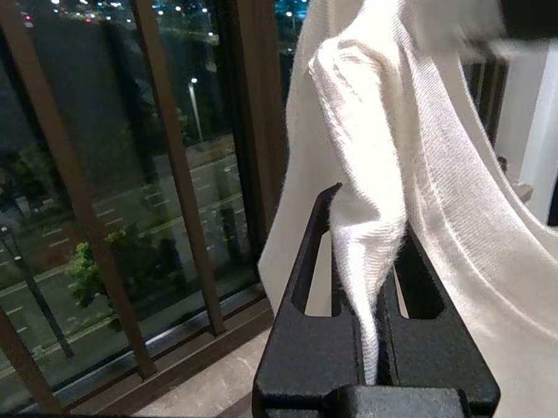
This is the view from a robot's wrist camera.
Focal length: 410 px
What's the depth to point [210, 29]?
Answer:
About 598 millimeters
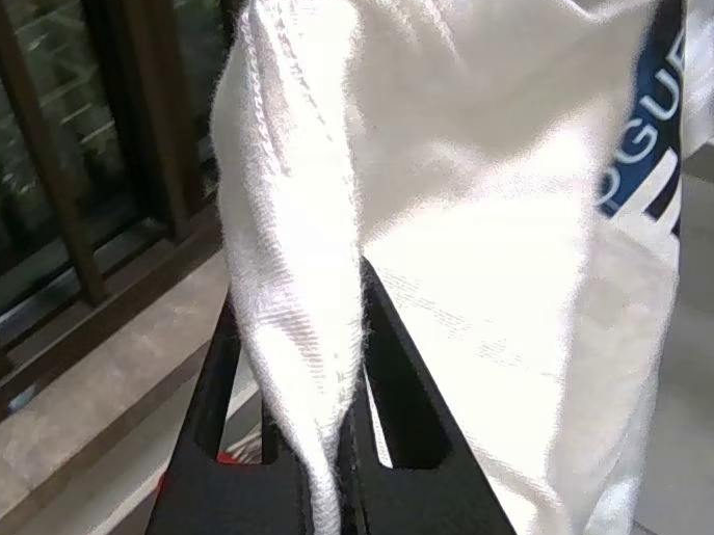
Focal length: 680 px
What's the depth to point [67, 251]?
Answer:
About 713 millimeters
